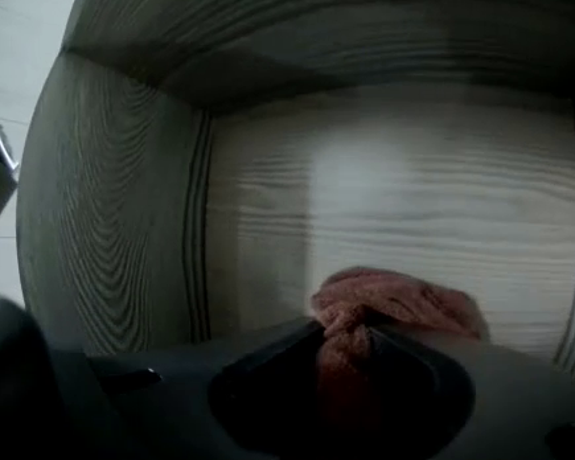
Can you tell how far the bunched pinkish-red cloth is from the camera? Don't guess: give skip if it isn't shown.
About 3.4 in
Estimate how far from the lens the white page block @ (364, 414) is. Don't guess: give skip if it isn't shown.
skip
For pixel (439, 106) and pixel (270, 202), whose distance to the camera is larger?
Pixel (270, 202)
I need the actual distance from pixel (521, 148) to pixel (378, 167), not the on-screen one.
About 3.3 in
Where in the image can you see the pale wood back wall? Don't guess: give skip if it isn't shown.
(405, 200)
